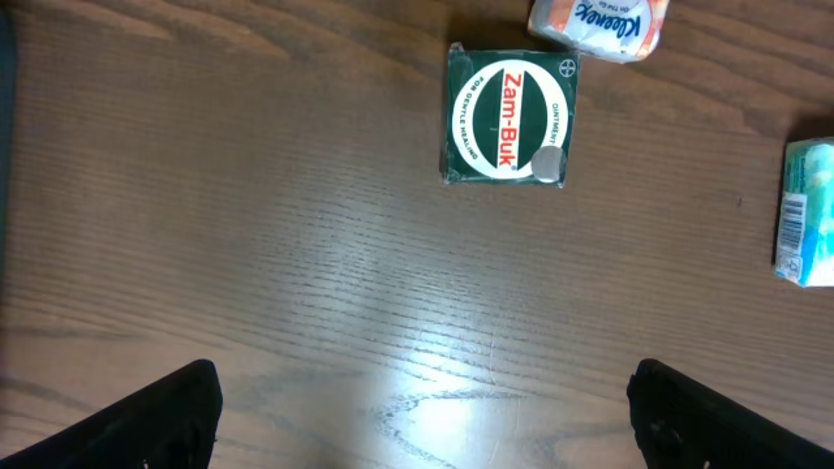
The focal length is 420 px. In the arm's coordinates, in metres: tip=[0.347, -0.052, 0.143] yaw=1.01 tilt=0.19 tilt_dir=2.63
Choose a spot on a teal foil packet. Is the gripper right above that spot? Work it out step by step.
Teal foil packet: at (805, 220)
Going straight down, the gripper lands at: (421, 225)
Gap right in the picture ≈ 0.200 m
Gap up in the picture ≈ 0.011 m
Picture right, in the arm's axes = (cos(yaw), sin(yaw)) = (cos(1.01), sin(1.01)) = (0.532, 0.847)
Picture up, in the arm's axes = (-sin(yaw), cos(yaw)) = (-0.847, 0.532)
Move = gap right × picture right + gap up × picture up = 0.200 × (0.532, 0.847) + 0.011 × (-0.847, 0.532) = (0.097, 0.175) m
Goal = tip + move = (0.347, -0.052) + (0.097, 0.175) = (0.444, 0.123) m
Distance to move = √(0.097² + 0.175²) = 0.200 m
Lined up (within 0.02 m)? 0.200 ≥ 0.02, so no
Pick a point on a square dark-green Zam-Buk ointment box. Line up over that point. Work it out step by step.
Square dark-green Zam-Buk ointment box: at (511, 99)
Going straight down, the gripper lands at: (421, 225)
Gap right in the picture ≈ 0.042 m
Gap up in the picture ≈ 0.069 m
Picture right, in the arm's axes = (cos(yaw), sin(yaw)) = (cos(1.01), sin(1.01)) = (0.532, 0.847)
Picture up, in the arm's axes = (-sin(yaw), cos(yaw)) = (-0.847, 0.532)
Move = gap right × picture right + gap up × picture up = 0.042 × (0.532, 0.847) + 0.069 × (-0.847, 0.532) = (-0.036, 0.072) m
Goal = tip + move = (0.347, -0.052) + (-0.036, 0.072) = (0.311, 0.020) m
Distance to move = √((-0.036)² + 0.072²) = 0.080 m
Already lined up (within 0.02 m)? 0.080 ≥ 0.02, so no
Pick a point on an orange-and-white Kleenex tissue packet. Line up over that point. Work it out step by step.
Orange-and-white Kleenex tissue packet: at (609, 28)
Going straight down, the gripper lands at: (421, 225)
Gap right in the picture ≈ 0.082 m
Gap up in the picture ≈ 0.099 m
Picture right, in the arm's axes = (cos(yaw), sin(yaw)) = (cos(1.01), sin(1.01)) = (0.532, 0.847)
Picture up, in the arm's axes = (-sin(yaw), cos(yaw)) = (-0.847, 0.532)
Move = gap right × picture right + gap up × picture up = 0.082 × (0.532, 0.847) + 0.099 × (-0.847, 0.532) = (-0.040, 0.122) m
Goal = tip + move = (0.347, -0.052) + (-0.040, 0.122) = (0.307, 0.070) m
Distance to move = √((-0.040)² + 0.122²) = 0.128 m
Already lined up (within 0.02 m)? 0.128 ≥ 0.02, so no
